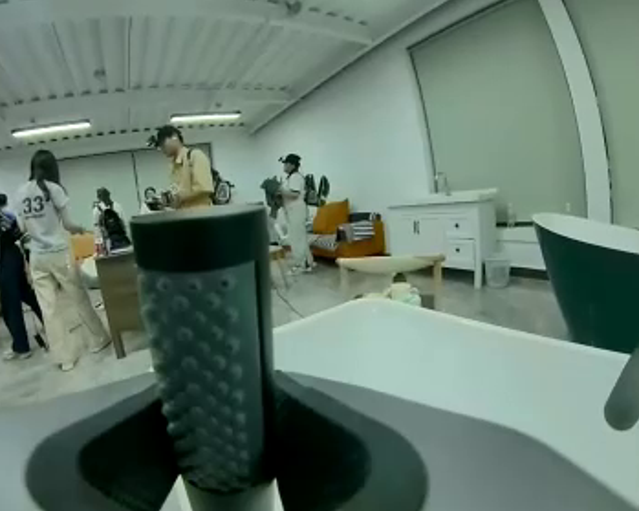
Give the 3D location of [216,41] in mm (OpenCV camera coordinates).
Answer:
(-1008, -2453, 2481)

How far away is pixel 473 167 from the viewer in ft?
9.32

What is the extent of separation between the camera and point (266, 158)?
5119mm

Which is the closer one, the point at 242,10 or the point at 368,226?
the point at 242,10

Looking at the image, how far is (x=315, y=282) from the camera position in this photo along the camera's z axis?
321.3 cm

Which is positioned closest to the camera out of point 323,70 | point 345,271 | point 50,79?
point 345,271

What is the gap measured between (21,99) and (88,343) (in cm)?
338.9

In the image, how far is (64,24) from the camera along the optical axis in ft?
4.17

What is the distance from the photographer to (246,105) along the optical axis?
443.8cm

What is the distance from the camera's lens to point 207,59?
2.81m

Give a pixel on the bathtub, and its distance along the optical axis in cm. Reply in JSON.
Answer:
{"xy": [445, 350], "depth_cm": 75.1}

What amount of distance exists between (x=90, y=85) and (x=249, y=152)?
3.06m

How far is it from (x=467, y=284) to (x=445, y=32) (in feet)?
8.46

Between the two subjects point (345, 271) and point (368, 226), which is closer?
point (345, 271)

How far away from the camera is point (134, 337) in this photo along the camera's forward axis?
1871 millimetres

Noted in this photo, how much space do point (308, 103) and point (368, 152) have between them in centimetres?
150.0

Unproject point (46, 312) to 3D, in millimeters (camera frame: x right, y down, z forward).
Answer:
(-1830, 450, 1296)

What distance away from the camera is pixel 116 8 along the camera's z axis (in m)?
1.28
